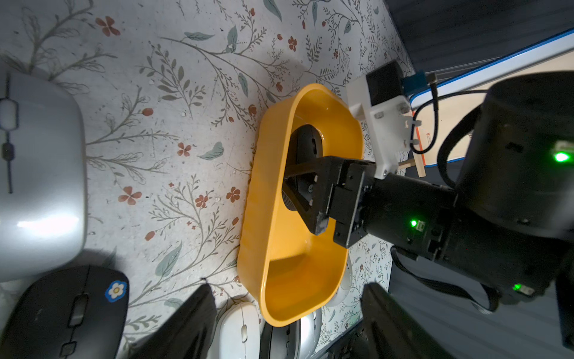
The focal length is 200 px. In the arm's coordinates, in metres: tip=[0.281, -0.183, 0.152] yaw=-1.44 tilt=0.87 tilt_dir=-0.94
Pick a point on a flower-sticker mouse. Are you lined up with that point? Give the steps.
Flower-sticker mouse: pixel (116, 289)
Going straight down, the gripper lands at: (182, 227)
Offset right in the picture ≈ -0.052 m
Offset up in the picture ≈ -0.027 m
Picture right, in the arm's axes = (cos(yaw), sin(yaw)) = (cos(-1.44), sin(-1.44)) = (0.130, -0.991)
Picture up, in the arm's axes = (-sin(yaw), cos(yaw)) = (0.991, 0.130)
Move = offset right × picture right + offset up × picture up = -0.052 × (0.130, -0.991) + (-0.027) × (0.991, 0.130) = (-0.034, 0.048) m
Target = tip + move = (0.281, -0.183) + (-0.034, 0.048) = (0.247, -0.135) m
Length of the move = √((-0.034)² + 0.048²) = 0.059 m
Lined up (within 0.02 m)? 0.059 ≥ 0.02, so no
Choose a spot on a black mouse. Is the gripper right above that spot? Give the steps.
Black mouse: pixel (66, 320)
Going straight down, the gripper lands at: (182, 227)
Offset right in the picture ≈ -0.076 m
Offset up in the picture ≈ -0.033 m
Picture right, in the arm's axes = (cos(yaw), sin(yaw)) = (cos(-1.44), sin(-1.44)) = (0.130, -0.991)
Picture up, in the arm's axes = (-sin(yaw), cos(yaw)) = (0.991, 0.130)
Move = offset right × picture right + offset up × picture up = -0.076 × (0.130, -0.991) + (-0.033) × (0.991, 0.130) = (-0.043, 0.071) m
Target = tip + move = (0.281, -0.183) + (-0.043, 0.071) = (0.238, -0.112) m
Length of the move = √((-0.043)² + 0.071²) = 0.083 m
Lined up (within 0.02 m)? 0.083 ≥ 0.02, so no
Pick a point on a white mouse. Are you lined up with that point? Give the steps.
White mouse: pixel (236, 340)
Going straight down, the gripper lands at: (182, 227)
Offset right in the picture ≈ 0.040 m
Offset up in the picture ≈ -0.122 m
Picture right, in the arm's axes = (cos(yaw), sin(yaw)) = (cos(-1.44), sin(-1.44)) = (0.130, -0.991)
Picture up, in the arm's axes = (-sin(yaw), cos(yaw)) = (0.991, 0.130)
Move = offset right × picture right + offset up × picture up = 0.040 × (0.130, -0.991) + (-0.122) × (0.991, 0.130) = (-0.116, -0.056) m
Target = tip + move = (0.281, -0.183) + (-0.116, -0.056) = (0.165, -0.239) m
Length of the move = √((-0.116)² + (-0.056)²) = 0.129 m
Lined up (within 0.02 m)? 0.129 ≥ 0.02, so no
